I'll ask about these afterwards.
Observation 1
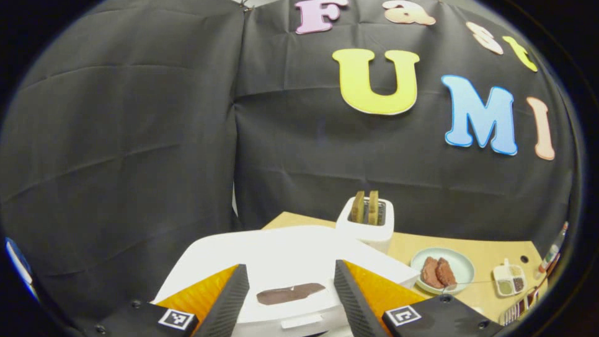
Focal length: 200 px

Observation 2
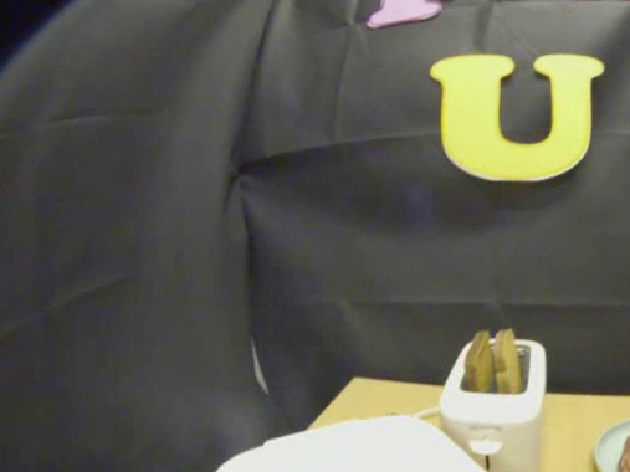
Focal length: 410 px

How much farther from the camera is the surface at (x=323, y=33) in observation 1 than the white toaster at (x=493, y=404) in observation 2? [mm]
308 mm
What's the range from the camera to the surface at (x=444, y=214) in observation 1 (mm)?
634 mm
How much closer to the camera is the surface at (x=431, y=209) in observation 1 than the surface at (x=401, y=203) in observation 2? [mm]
208 mm
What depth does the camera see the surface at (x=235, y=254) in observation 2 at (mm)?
1045 mm
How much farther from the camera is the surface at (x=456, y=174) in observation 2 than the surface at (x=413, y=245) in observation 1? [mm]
232 mm
